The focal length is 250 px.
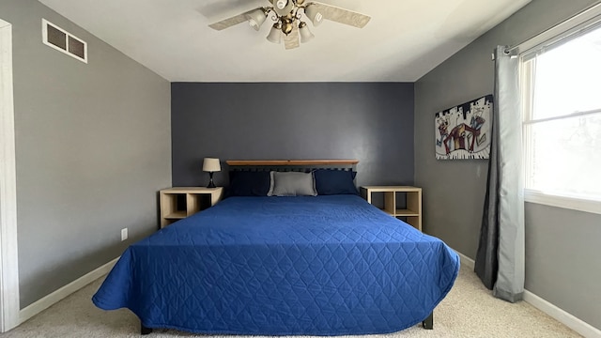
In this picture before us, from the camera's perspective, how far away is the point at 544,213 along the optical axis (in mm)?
1809

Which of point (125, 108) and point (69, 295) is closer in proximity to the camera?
point (69, 295)

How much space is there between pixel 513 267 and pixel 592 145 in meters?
0.96

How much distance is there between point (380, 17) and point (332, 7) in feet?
2.03

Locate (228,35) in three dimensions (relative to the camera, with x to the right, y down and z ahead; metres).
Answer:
(-0.66, -1.23, 2.33)

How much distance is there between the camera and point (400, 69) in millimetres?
3213

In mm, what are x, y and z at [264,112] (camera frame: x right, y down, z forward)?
(-531, -834, 3734)

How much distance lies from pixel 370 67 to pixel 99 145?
3.03m

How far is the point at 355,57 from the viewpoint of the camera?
9.34 ft

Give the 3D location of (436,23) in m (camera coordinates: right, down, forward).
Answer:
(1.14, -1.22, 2.13)

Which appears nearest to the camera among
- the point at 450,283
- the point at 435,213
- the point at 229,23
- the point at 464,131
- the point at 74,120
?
the point at 450,283

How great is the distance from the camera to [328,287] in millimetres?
1515

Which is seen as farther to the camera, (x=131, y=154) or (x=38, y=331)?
(x=131, y=154)

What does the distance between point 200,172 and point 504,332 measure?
363 centimetres

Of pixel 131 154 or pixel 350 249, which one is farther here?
pixel 131 154

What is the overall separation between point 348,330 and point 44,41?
292cm

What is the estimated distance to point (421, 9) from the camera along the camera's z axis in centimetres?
194

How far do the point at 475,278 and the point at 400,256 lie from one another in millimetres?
1333

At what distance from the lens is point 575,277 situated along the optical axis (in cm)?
161

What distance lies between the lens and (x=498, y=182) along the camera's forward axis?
1.99m

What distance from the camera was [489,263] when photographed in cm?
205

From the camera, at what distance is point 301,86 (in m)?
3.72

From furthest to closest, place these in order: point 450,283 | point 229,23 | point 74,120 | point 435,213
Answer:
point 435,213, point 74,120, point 229,23, point 450,283
